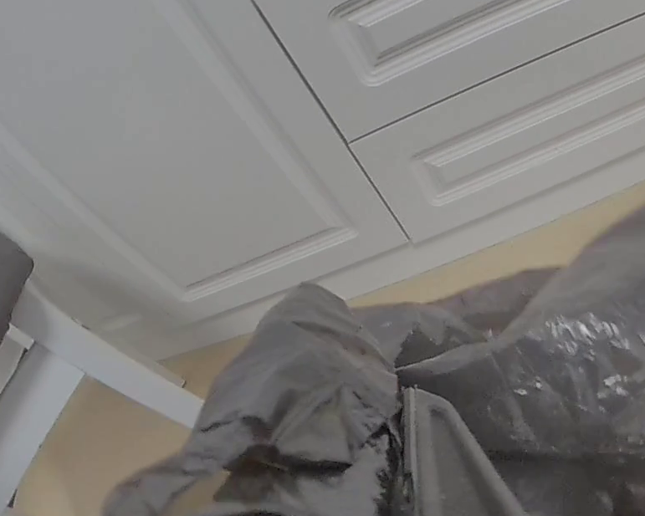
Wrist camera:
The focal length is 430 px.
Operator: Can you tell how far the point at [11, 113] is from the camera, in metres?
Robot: That's 0.425 metres.
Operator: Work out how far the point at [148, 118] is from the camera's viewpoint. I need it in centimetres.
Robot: Estimated at 43.1 centimetres.
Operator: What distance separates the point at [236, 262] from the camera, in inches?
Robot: About 23.8 inches from the camera.
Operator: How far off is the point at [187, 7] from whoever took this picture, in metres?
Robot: I'd say 0.342 metres.
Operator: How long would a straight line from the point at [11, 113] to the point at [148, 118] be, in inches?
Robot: They're about 6.8 inches apart.
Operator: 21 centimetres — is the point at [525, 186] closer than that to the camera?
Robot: no
